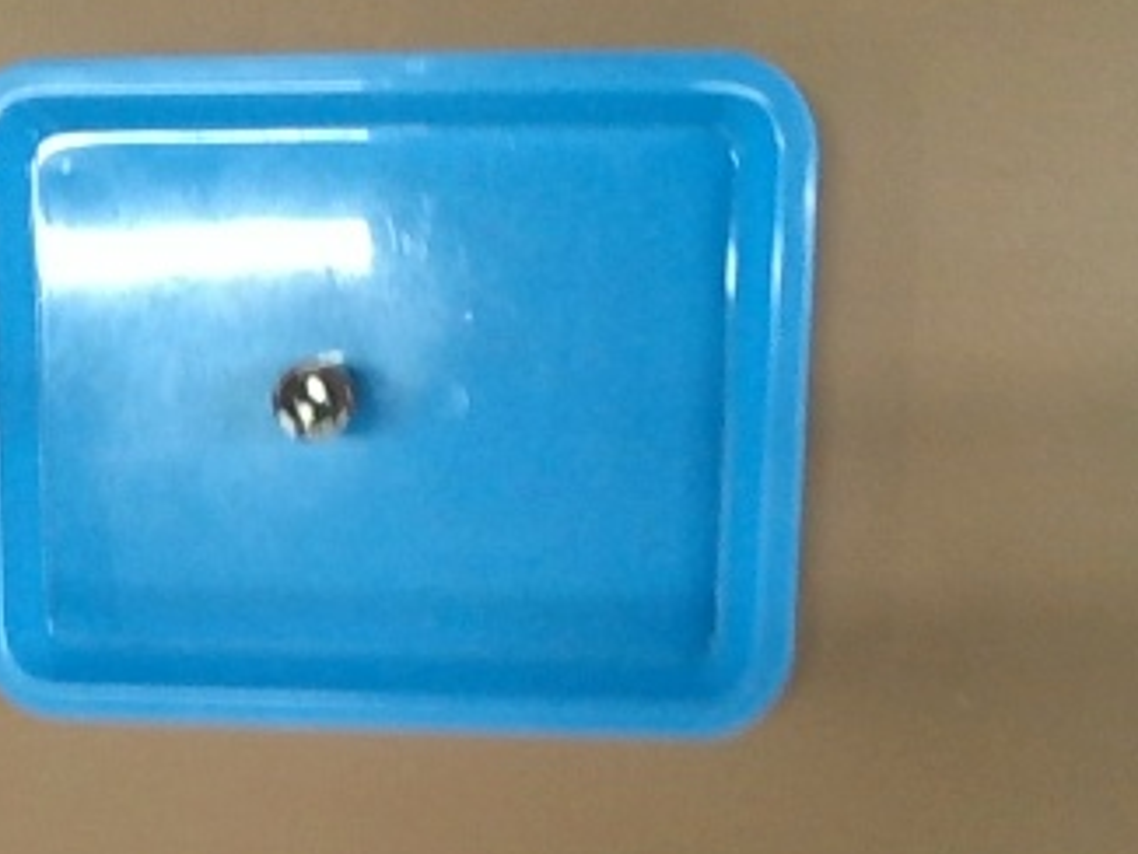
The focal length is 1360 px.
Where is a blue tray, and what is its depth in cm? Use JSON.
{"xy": [540, 253], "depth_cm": 54.7}
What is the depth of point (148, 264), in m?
0.559
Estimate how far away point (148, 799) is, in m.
0.596
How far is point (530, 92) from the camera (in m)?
0.511
